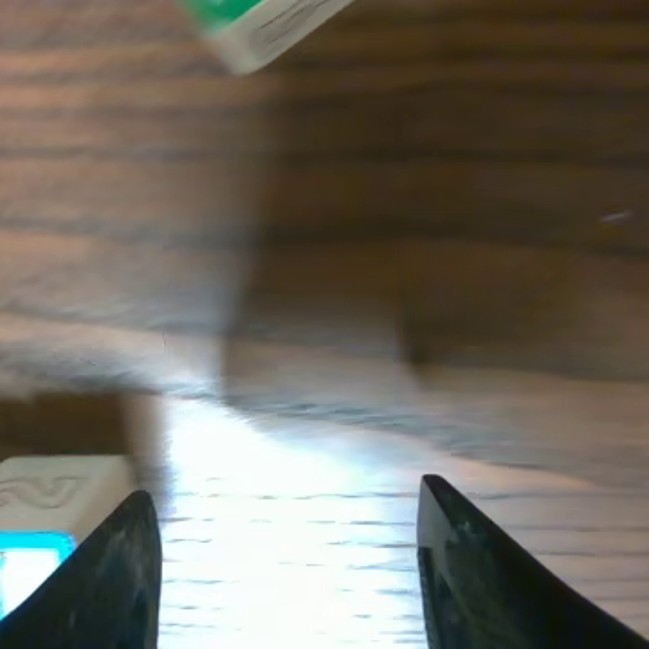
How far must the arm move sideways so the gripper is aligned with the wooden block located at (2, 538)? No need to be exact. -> 2 in left
